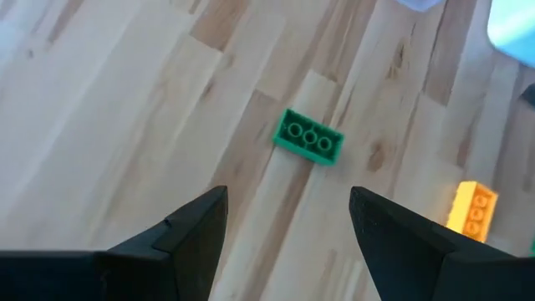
The physical length of the green block at pixel (303, 136) comes to roughly 6.6 centimeters.
The green block at pixel (303, 136) and the orange block at pixel (474, 203) are 20.6 centimeters apart.
A gripper closing on the green block at pixel (303, 136) needs an opening of about 3.5 centimeters.
